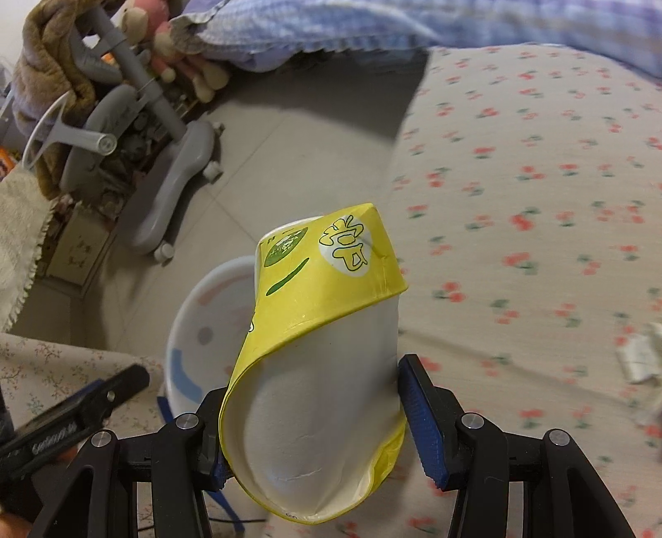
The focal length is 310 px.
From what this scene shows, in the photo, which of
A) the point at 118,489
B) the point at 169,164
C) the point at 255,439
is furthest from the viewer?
the point at 169,164

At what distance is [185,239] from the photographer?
0.897 m

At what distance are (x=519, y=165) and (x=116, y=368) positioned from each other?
2.236 feet

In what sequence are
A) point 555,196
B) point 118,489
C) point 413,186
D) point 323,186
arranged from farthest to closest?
point 323,186 > point 413,186 > point 555,196 > point 118,489

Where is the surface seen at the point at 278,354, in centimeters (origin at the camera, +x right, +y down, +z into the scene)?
(-1.3, 1.7, 6.9)

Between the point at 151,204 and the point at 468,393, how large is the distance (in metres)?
1.081

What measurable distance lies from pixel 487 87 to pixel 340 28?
39.8cm

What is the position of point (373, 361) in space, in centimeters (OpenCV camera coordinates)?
(1.1, 2.3, 8.5)

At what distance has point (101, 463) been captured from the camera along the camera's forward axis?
43mm

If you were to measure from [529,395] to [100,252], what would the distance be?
5.592ft

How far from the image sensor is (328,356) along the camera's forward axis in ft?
0.243

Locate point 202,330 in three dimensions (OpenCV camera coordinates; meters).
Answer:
(-0.141, 0.055, 0.309)

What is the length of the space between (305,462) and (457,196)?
0.181m

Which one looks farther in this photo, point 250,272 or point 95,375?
point 95,375

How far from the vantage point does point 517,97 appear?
187 millimetres

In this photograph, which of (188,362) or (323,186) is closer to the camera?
(188,362)

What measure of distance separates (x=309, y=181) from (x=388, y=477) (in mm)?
682

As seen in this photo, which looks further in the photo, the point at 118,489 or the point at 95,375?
the point at 95,375

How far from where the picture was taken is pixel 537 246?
149mm

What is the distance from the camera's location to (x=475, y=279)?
0.535 ft

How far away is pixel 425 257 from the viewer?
0.186m

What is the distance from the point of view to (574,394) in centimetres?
11.2

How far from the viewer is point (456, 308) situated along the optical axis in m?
0.163
